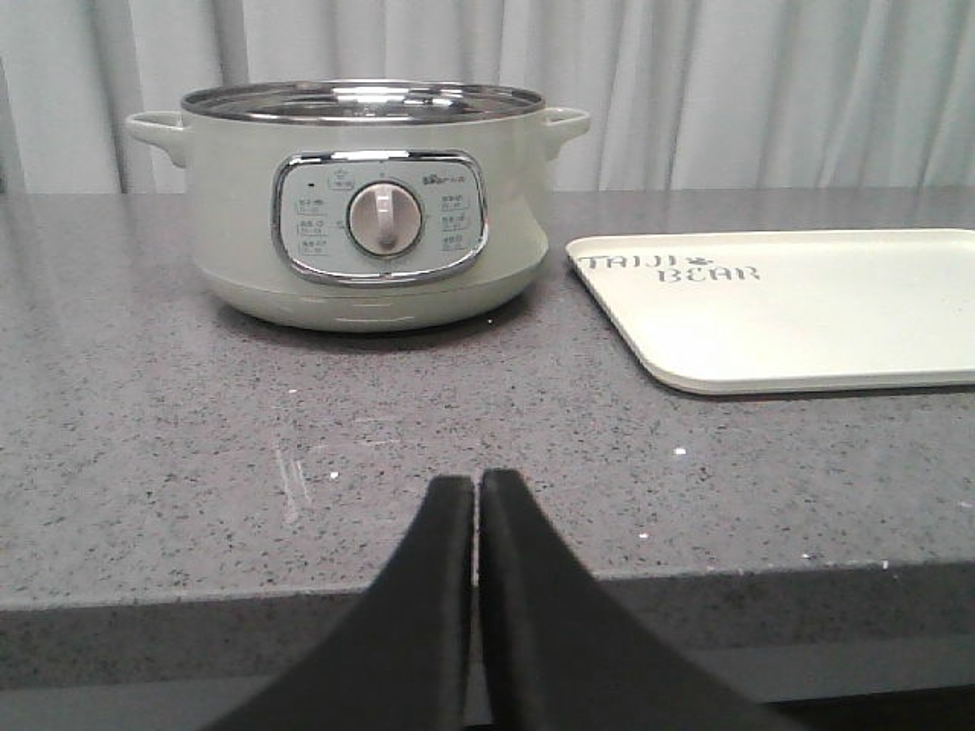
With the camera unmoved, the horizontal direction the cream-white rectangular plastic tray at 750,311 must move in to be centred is left.
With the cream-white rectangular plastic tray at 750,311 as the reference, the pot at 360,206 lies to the left in the picture.
